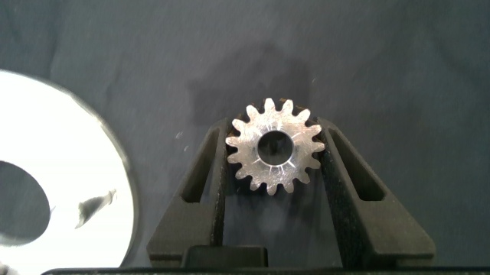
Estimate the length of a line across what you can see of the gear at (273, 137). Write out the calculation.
True size ~ 3.7 cm
Opposite edges: (269, 98), (279, 183)
Size in the image = sqrt((279 - 269)**2 + (183 - 98)**2) = 86 px
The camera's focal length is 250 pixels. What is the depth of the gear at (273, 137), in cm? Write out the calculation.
Depth = focal length * true size / size in the image = 250 * 3.7 / 86 = 10.8 cm
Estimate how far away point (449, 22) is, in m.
0.119
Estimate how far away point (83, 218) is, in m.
0.117
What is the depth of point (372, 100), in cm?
12.6
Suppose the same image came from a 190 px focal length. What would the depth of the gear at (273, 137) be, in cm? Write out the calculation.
Depth = focal length * true size / size in the image = 190 * 3.7 / 86 = 8.2 cm
